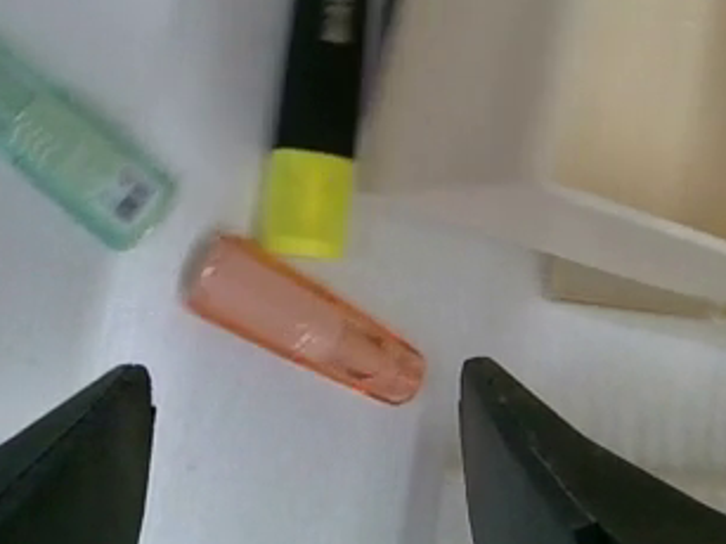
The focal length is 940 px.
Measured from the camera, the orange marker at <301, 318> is 28.6 cm away.
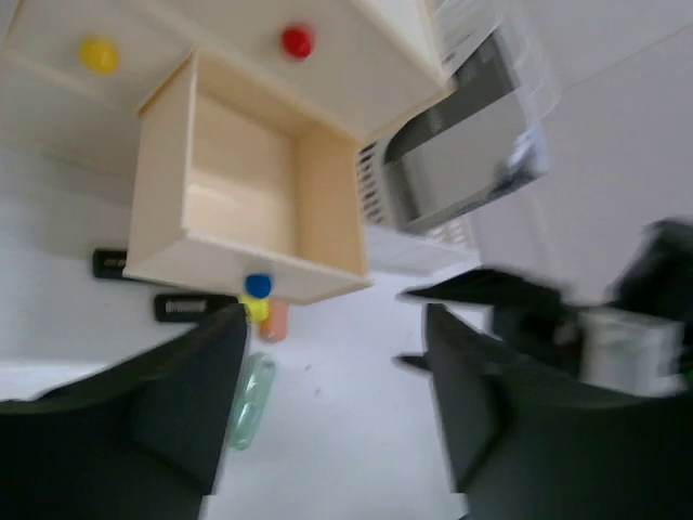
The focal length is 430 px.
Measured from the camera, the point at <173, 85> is 25.5 cm away.
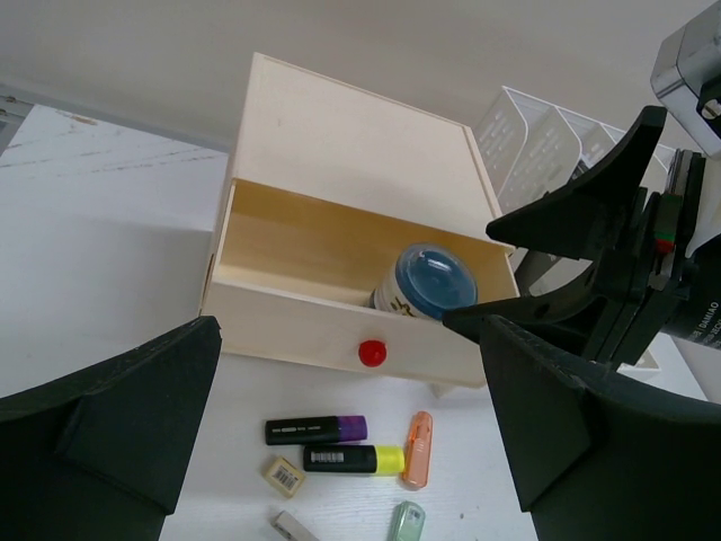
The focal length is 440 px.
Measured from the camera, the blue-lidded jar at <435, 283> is 29.8 cm away.
